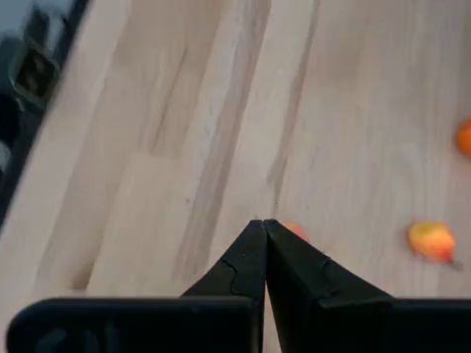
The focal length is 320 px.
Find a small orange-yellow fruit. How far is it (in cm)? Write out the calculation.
Pixel: (431, 239)
Edge pixels: (429, 259), (434, 221)
Span in the image = sqrt((434 - 429)^2 + (259 - 221)^2) = 38 px
Actual span: about 3.1 cm
Distance = focal length * actual span / span in the image = 320 * 3.1 / 38 = 26.1 cm
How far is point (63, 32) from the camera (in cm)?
32.1
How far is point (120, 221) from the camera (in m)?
0.278
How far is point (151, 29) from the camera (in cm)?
31.7
